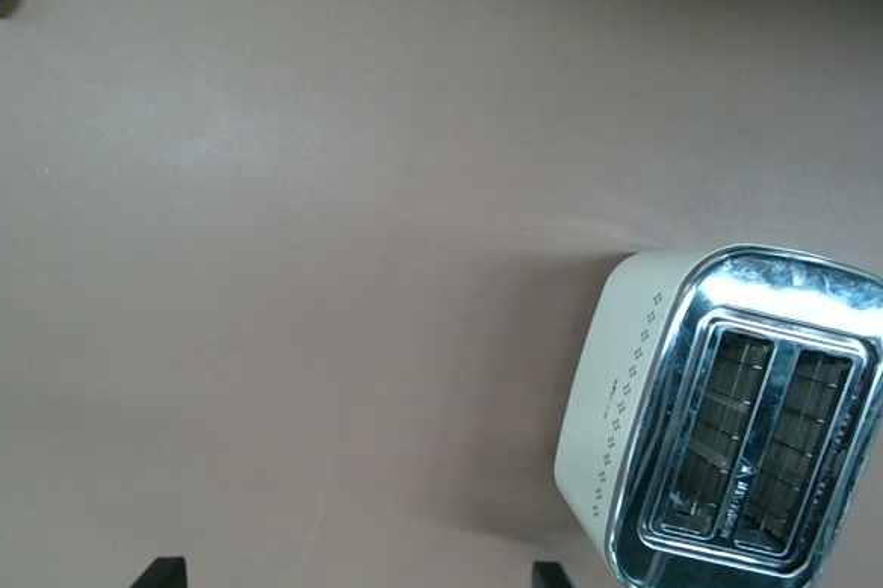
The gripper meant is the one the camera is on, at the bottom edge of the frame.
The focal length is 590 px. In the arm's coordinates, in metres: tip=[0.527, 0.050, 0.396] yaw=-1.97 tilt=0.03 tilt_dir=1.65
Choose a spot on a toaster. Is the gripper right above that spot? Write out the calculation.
Toaster: pixel (723, 414)
Going straight down, the gripper lands at: (400, 368)
Offset right in the image ≈ 0.224 m
Offset up in the image ≈ -0.010 m
Image right, in the arm's axes = (cos(yaw), sin(yaw)) = (cos(-1.97), sin(-1.97)) = (-0.389, -0.921)
Image up, in the arm's axes = (-sin(yaw), cos(yaw)) = (0.921, -0.389)
Move = offset right · image right + offset up · image up = 0.224 · (-0.389, -0.921) + (-0.010) · (0.921, -0.389) = (-0.096, -0.202) m
New position = tip + move = (0.527, 0.050) + (-0.096, -0.202) = (0.431, -0.152) m
Distance to move = √((-0.096)² + (-0.202)²) = 0.224 m
Lined up (within 0.02 m)? 0.224 ≥ 0.02, so no
